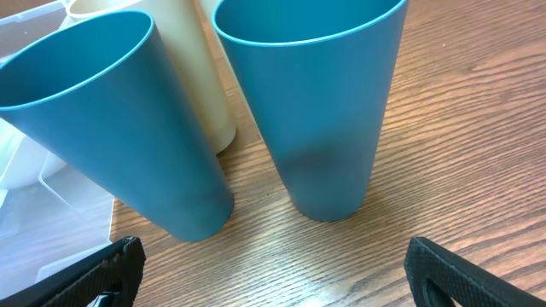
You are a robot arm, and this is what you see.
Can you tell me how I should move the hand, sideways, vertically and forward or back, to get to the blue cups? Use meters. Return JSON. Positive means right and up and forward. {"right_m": -0.08, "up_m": 0.03, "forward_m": 0.05}
